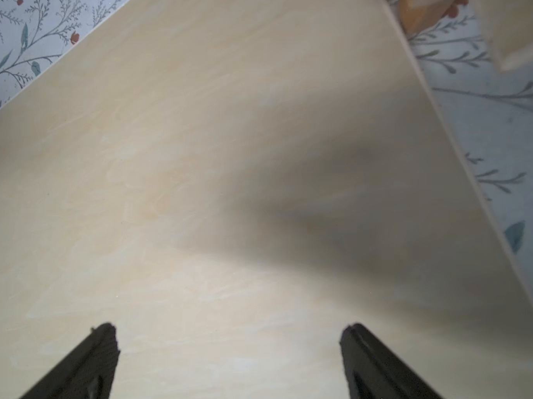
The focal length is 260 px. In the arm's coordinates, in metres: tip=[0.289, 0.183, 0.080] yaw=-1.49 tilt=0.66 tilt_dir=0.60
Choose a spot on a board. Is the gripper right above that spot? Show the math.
Board: pixel (217, 190)
Spot straight below the gripper: (274, 292)
Error right in the image ≈ -0.036 m
Error up in the image ≈ 0.058 m
Image right, in the arm's axes = (cos(yaw), sin(yaw)) = (cos(-1.49), sin(-1.49)) = (0.081, -0.997)
Image up, in the arm's axes = (-sin(yaw), cos(yaw)) = (0.997, 0.081)
Move = error right * image right + error up * image up = -0.036 * (0.081, -0.997) + 0.058 * (0.997, 0.081) = (0.055, 0.041) m
New position = tip + move = (0.289, 0.183) + (0.055, 0.041) = (0.344, 0.224) m
Length of the move = sqrt(0.055^2 + 0.041^2) = 0.069 m
Lined up (within 0.02 m)? 0.069 >= 0.02, so no
